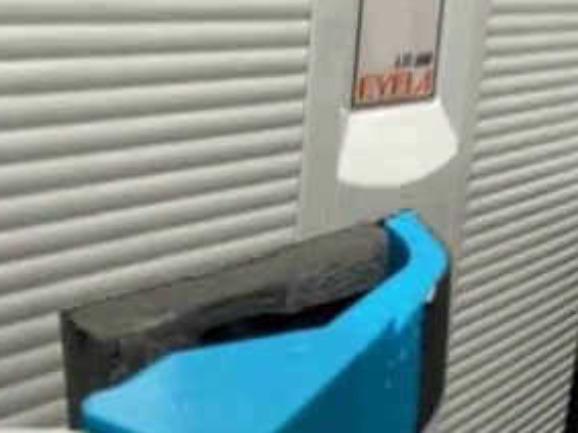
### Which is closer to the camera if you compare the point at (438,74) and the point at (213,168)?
point at (213,168)

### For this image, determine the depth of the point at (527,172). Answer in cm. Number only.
34.5

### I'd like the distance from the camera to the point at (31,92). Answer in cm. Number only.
19.3

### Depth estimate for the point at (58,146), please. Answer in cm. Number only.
20.1

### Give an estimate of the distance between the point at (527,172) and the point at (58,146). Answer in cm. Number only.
20.1

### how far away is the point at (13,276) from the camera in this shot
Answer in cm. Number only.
20.3

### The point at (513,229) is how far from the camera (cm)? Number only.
34.9

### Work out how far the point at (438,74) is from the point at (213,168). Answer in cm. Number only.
9.4

